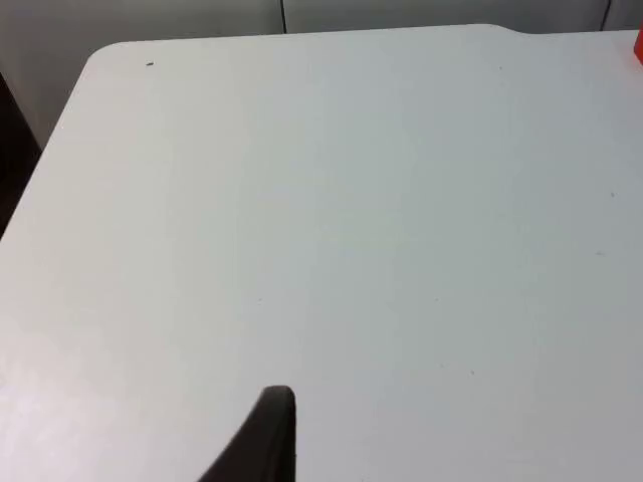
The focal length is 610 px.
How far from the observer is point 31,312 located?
1.669 feet

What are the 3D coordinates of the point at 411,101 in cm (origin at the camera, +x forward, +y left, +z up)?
(66.6, -9.3, 16.2)

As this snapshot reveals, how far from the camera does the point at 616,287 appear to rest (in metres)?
0.488

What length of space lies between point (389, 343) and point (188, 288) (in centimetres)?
17.4

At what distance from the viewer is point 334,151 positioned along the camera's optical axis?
62.1cm

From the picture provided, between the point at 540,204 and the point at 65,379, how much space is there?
419 mm

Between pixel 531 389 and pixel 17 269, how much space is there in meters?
0.433

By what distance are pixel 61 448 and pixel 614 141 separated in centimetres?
55.0

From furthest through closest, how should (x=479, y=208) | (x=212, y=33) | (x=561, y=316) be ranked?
(x=212, y=33) → (x=479, y=208) → (x=561, y=316)

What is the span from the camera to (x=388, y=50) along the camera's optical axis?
28.97 inches

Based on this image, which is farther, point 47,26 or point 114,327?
point 47,26

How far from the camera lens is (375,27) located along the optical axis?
826 millimetres

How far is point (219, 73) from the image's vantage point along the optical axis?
72.6 cm

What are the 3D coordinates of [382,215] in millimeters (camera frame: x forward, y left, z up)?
(557, -52, 33)

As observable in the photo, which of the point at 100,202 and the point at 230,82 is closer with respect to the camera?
the point at 100,202

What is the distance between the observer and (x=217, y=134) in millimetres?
651

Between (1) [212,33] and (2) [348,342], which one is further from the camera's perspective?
(1) [212,33]

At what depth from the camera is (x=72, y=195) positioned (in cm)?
60.1

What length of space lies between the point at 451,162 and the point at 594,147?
0.450 ft

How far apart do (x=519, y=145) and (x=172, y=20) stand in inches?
19.96

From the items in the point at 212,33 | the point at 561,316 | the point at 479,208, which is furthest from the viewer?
the point at 212,33

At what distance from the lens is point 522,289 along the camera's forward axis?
0.492m

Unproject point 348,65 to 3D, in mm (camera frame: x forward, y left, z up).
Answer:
(720, -27, 217)
